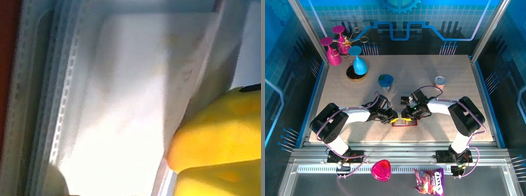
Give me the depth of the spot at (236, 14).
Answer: 12.2 centimetres.
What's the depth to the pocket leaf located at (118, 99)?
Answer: 8.8 centimetres.
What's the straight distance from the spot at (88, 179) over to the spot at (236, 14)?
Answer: 7.1 centimetres.
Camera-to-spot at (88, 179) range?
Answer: 9.4 centimetres.
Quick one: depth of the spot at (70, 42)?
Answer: 6.8 centimetres.
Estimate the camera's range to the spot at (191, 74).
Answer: 11.4 centimetres.
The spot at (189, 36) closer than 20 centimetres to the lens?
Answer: Yep.
